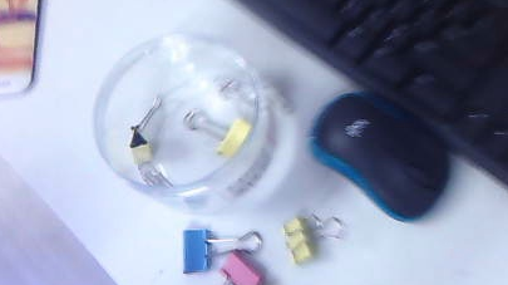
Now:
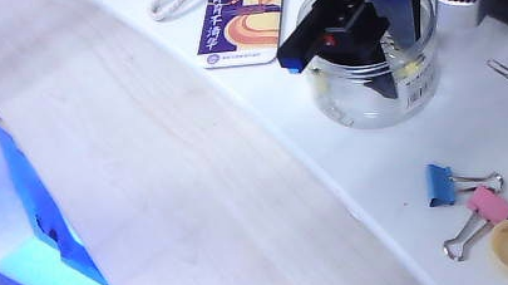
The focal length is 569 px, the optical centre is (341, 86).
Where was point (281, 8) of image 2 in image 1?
[37, 14]
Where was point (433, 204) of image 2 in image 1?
[186, 273]
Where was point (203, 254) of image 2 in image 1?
out of view
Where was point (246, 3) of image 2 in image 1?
out of view
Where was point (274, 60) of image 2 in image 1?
[26, 92]
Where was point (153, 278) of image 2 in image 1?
out of view
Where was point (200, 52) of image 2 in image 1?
out of view
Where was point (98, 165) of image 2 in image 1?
out of view
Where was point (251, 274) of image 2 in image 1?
out of view
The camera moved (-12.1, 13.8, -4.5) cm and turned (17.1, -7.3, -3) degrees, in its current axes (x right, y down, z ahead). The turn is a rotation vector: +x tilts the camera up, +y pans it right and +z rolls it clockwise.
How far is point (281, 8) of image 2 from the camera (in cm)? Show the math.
In image 1: (37, 14)
Lens distortion: small
Corrected for the turn = (37, 14) rotated by (-17.1, 7.3, 3) degrees = (124, 171)
Shift in y = 171 − 8 = 163 px
Pixels from centre = 171 − 86 = 85 px
Depth = (focal length × move down − pixels from centre × move ahead) / shift = (569 × 13.8 − 85 × (-4.5)) / 163 = (7852.2 − (-382.5)) / 163 = 8234.7 / 163 = 50.5 cm
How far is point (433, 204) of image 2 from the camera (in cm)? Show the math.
In image 1: (186, 273)
Lens distortion: small
Corrected for the turn = (186, 273) rotated by (-17.1, 7.3, 3) degrees = (229, 471)
Shift in y = 471 − 204 = 267 px
Pixels from centre = 471 − 86 = 385 px
Depth = (focal length × move down − pixels from centre × move ahead) / shift = (569 × 13.8 − 385 × (-4.5)) / 267 = (7852.2 − (-1732.5)) / 267 = 9584.7 / 267 = 35.9 cm
